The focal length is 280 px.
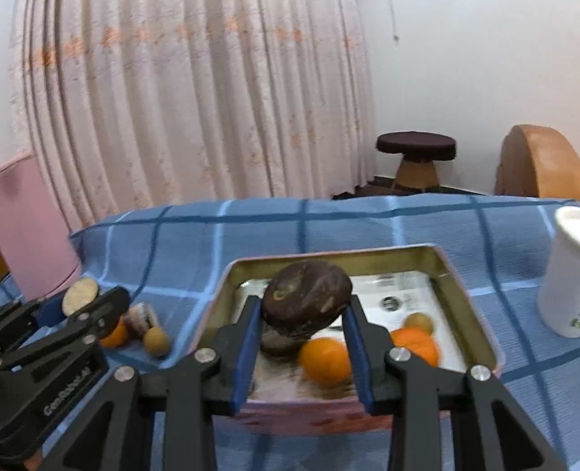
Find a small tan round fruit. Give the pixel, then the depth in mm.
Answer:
(157, 342), 215 mm

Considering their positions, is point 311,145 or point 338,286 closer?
point 338,286

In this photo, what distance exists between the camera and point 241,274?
10.67 inches

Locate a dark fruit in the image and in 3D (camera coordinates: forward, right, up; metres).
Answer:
(306, 297), at (0.105, 0.006, -0.024)

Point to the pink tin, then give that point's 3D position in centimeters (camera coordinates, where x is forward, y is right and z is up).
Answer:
(474, 322), at (15.5, 13.0, -6.2)

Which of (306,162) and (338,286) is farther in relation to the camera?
(306,162)

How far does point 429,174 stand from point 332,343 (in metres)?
1.977

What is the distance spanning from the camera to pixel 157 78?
37.91 inches

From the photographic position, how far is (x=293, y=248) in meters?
0.305

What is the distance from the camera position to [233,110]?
125.5cm

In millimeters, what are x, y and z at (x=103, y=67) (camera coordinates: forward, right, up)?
(735, -734, 650)

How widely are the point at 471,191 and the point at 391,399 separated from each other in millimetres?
2596

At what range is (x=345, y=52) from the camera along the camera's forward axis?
5.876 feet

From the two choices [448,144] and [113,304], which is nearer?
[113,304]

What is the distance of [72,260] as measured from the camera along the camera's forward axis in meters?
0.361

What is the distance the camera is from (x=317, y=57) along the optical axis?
1650 millimetres

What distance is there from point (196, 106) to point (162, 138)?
0.690ft

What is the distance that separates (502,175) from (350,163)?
4.004 ft

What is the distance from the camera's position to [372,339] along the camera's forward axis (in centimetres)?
8.4

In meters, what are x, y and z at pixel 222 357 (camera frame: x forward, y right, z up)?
(0.078, -0.021, -0.038)
